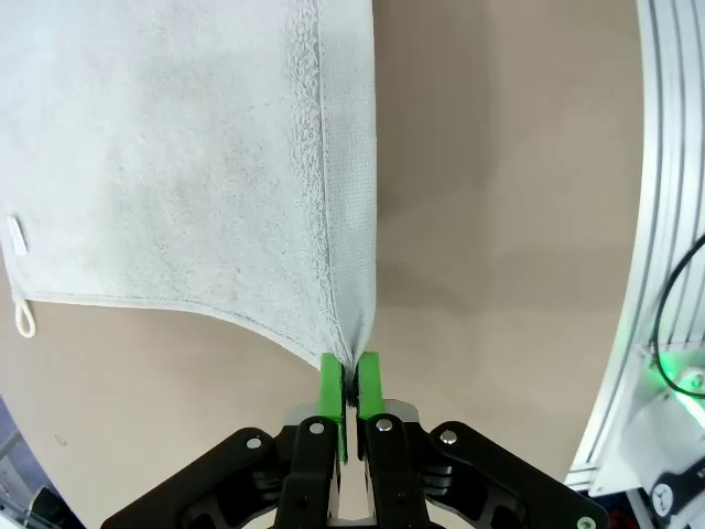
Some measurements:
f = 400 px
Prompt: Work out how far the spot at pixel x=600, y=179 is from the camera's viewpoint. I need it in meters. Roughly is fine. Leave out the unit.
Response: 0.17

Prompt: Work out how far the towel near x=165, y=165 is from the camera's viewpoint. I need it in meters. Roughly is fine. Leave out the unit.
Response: 0.20

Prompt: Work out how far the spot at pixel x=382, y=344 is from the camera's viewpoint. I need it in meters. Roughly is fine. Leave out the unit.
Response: 0.22

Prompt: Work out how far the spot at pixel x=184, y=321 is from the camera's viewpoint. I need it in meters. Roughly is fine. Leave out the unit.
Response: 0.24

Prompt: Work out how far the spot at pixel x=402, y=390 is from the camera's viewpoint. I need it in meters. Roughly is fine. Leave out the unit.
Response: 0.23

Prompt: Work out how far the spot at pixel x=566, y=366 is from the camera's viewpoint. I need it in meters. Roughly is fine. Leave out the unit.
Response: 0.21

